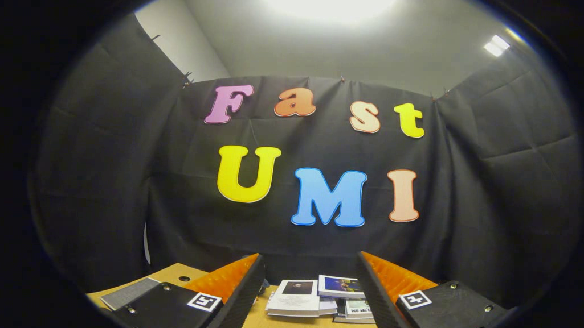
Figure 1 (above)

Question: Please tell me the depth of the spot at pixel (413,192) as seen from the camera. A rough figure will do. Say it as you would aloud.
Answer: eight hundred fourteen millimetres

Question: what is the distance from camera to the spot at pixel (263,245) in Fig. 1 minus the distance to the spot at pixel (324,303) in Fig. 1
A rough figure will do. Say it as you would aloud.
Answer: three hundred sixty-five millimetres

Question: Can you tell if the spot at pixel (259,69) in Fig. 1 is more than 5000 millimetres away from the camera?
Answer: no

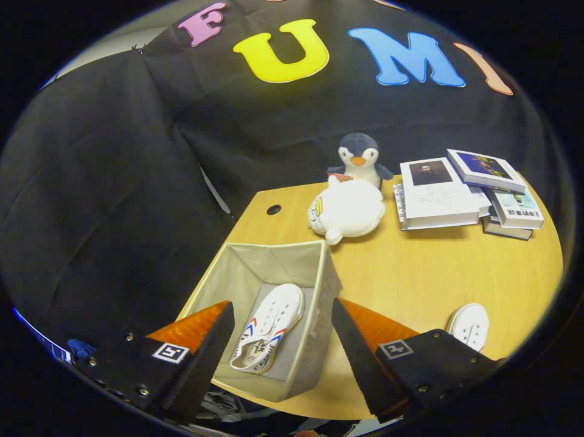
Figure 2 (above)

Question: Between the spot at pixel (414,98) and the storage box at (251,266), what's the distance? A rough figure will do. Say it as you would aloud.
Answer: seven hundred fifty-five millimetres

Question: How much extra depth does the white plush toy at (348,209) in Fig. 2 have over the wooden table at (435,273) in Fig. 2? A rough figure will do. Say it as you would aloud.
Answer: one hundred eighteen millimetres

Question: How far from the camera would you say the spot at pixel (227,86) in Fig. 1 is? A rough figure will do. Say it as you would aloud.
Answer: one thousand one hundred forty-three millimetres

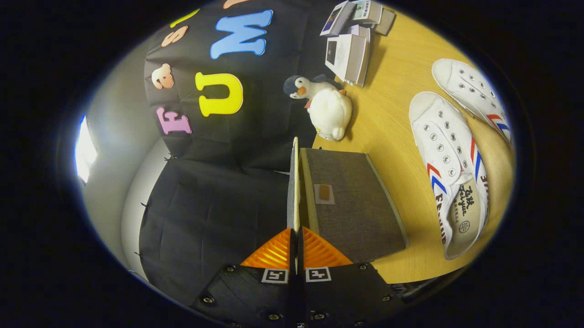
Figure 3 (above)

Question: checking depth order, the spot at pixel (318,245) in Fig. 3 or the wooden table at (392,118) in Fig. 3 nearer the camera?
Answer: the spot at pixel (318,245) in Fig. 3

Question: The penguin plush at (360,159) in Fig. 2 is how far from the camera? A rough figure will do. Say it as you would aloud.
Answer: four hundred sixty-three millimetres

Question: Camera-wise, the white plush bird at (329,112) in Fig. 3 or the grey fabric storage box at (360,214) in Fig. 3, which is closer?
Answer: the grey fabric storage box

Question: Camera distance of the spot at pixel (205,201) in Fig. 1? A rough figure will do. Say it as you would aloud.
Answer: nine hundred nine millimetres

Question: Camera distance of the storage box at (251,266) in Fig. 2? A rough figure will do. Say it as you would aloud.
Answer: three hundred ninety-three millimetres

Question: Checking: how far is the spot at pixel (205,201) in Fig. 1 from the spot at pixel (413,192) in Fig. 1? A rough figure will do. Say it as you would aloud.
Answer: one thousand one hundred five millimetres

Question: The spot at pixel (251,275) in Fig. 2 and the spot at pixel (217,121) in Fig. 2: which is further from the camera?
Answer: the spot at pixel (217,121) in Fig. 2

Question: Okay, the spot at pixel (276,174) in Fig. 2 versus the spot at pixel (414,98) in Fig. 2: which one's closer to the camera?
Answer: the spot at pixel (414,98) in Fig. 2

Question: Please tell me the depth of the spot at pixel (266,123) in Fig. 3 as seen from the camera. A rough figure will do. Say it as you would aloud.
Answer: eight hundred sixty-six millimetres

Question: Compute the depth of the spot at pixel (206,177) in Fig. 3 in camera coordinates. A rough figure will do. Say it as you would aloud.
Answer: one thousand twenty-seven millimetres

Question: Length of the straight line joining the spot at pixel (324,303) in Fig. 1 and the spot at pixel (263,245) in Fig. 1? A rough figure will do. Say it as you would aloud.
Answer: four hundred fifty millimetres

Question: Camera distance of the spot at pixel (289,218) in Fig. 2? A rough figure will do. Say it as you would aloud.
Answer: six hundred seventy-three millimetres

